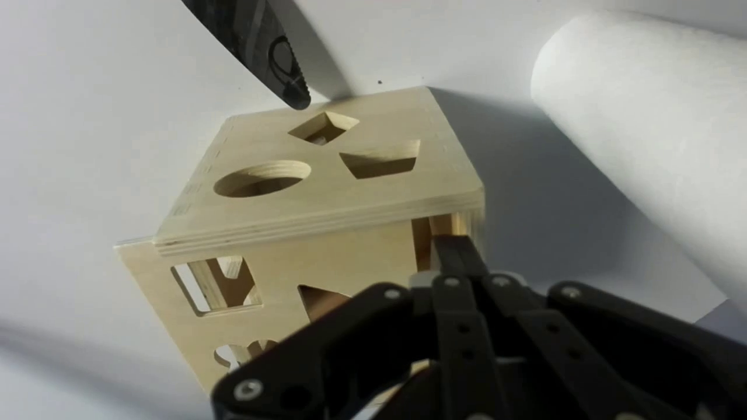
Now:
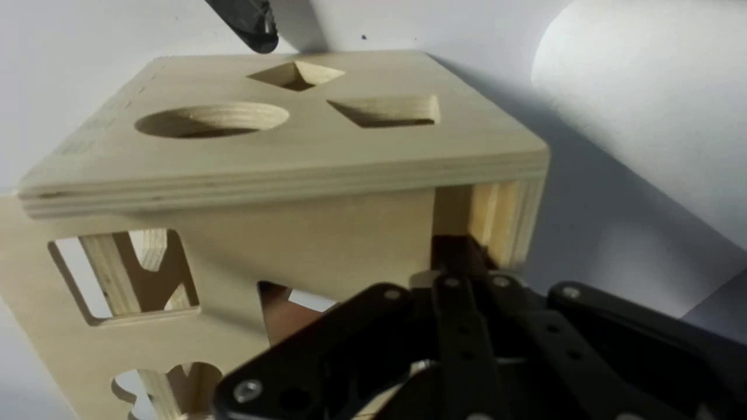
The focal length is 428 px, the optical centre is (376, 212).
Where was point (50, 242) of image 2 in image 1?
[172, 267]
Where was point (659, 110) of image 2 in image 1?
[610, 133]
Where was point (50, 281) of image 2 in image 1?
[173, 290]
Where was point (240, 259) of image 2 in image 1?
[284, 272]
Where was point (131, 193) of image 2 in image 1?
[214, 239]
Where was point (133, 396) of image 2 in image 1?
[228, 363]
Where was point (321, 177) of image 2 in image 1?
[325, 221]
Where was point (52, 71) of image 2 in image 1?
[159, 135]
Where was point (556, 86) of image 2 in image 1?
[548, 103]
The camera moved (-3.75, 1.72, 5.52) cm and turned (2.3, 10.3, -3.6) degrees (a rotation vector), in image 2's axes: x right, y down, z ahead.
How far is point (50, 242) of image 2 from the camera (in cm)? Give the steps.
In image 1: (172, 267)
Lens distortion: small
With the camera's turn undone = (172, 267) rotated by (-2.3, -10.3, 3.6) degrees = (62, 275)
Shift in y = 275 - 242 = 33 px
Pixels from centre = 275 - 212 = 63 px
Depth = (focal length * move down - pixels from centre * move ahead) / shift = (428 * 1.72 - 63 * 5.52) / 33 = (736.16 - 347.76) / 33 = 388.4 / 33 = 11.8 cm
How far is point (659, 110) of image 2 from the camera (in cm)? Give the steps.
In image 1: (610, 133)
Lens distortion: small
With the camera's turn undone = (610, 133) rotated by (-2.3, -10.3, 3.6) degrees = (521, 167)
Shift in x = 521 - 659 = -138 px
Pixels from centre = 521 - 376 = 145 px
Depth = (focal length * move right - pixels from centre * move ahead) / shift = (428 * (-3.75) - 145 * 5.52) / (-138) = (-1605 - 800.4) / (-138) = -2405.4 / (-138) = 17.4 cm
